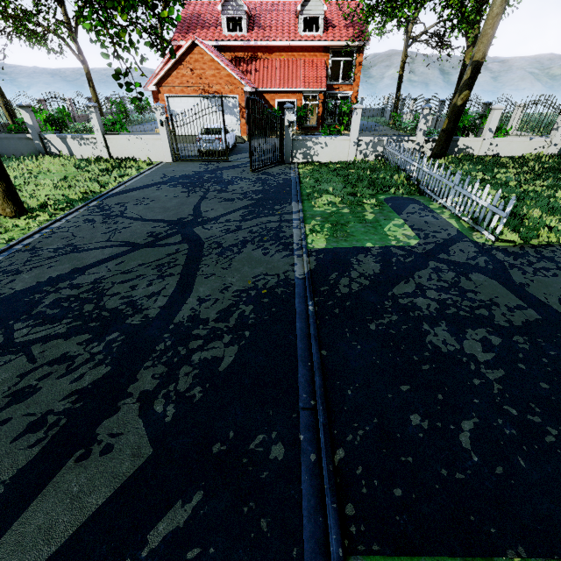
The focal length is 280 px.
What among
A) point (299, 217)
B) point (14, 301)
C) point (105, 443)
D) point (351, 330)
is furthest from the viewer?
point (299, 217)

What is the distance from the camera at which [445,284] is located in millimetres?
5281

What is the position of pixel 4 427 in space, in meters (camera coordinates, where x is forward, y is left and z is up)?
(3.12, 3.06, -1.63)

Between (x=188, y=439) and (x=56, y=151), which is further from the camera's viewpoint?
(x=56, y=151)

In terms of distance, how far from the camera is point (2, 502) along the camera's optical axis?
8.37 ft

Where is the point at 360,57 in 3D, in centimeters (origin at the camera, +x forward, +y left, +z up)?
(2291, -655, 1822)

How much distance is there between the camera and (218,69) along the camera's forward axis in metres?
18.7

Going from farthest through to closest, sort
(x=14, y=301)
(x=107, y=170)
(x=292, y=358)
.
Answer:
(x=107, y=170), (x=14, y=301), (x=292, y=358)

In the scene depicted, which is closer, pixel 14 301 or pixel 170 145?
pixel 14 301

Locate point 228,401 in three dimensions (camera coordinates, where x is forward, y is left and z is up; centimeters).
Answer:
(340, 63, -147)

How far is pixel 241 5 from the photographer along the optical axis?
2134 centimetres

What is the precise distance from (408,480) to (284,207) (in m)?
7.84

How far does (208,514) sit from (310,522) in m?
0.91

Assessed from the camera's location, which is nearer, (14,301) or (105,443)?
(105,443)

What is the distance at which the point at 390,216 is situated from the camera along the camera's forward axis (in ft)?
26.8

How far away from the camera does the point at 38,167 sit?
12.4 m

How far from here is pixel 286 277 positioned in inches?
225

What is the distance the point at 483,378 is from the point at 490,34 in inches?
555

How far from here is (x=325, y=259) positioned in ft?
20.6

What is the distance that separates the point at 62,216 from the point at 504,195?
13.4 metres

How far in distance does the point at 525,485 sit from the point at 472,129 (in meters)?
20.7

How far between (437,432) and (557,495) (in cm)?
99

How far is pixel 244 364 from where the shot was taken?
12.7ft
